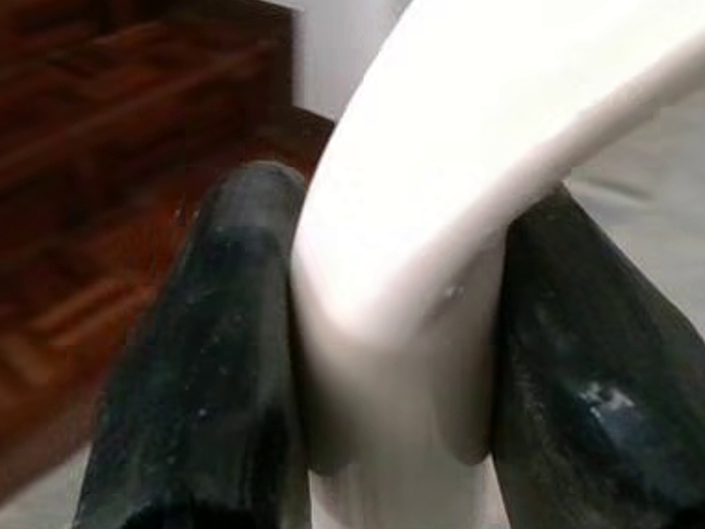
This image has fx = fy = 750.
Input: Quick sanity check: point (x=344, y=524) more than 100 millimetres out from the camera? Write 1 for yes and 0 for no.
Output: 0
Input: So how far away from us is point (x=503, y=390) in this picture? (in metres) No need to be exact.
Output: Close to 0.07 metres.
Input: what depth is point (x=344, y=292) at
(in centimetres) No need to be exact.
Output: It's roughly 6 centimetres from the lens.
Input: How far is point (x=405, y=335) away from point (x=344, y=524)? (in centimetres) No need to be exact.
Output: I'd say 3 centimetres.
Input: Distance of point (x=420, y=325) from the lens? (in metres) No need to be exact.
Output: About 0.06 metres from the camera.
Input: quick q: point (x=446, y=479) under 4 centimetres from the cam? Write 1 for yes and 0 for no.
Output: 0
